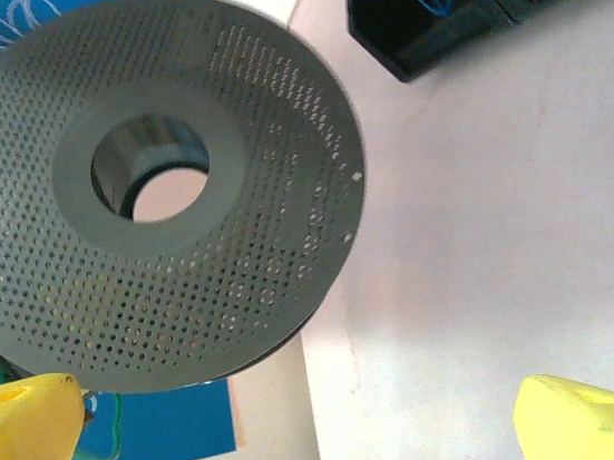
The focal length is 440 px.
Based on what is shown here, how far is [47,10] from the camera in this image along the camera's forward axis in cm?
59.3

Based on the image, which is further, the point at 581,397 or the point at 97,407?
the point at 97,407

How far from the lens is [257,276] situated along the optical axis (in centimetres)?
18.5

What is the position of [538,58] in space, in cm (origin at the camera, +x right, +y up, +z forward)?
(14.9, 11.0, 28.6)

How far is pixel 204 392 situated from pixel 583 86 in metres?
0.694

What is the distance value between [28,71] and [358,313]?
437 millimetres

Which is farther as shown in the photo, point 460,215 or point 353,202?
point 460,215

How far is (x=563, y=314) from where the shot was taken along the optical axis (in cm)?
28.3

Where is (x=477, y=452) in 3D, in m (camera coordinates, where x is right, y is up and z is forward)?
(0.143, -0.187, 0.365)

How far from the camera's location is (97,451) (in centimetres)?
66.9

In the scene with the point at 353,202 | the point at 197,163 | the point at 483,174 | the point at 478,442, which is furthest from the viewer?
the point at 478,442

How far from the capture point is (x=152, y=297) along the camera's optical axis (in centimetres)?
17.9

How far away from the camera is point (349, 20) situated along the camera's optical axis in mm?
354

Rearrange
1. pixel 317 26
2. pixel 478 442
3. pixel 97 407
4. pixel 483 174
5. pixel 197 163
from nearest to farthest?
pixel 197 163
pixel 483 174
pixel 478 442
pixel 317 26
pixel 97 407

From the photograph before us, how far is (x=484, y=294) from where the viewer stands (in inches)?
13.62

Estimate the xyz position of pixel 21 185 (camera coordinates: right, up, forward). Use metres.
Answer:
(-0.126, 0.020, 0.188)

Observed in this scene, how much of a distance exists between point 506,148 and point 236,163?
0.694 feet

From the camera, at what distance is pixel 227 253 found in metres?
0.187

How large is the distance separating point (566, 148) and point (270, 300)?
0.694ft

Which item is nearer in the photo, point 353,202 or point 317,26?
point 353,202

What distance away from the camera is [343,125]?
208 millimetres

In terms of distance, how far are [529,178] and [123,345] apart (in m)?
0.270

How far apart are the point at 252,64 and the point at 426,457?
0.406 m
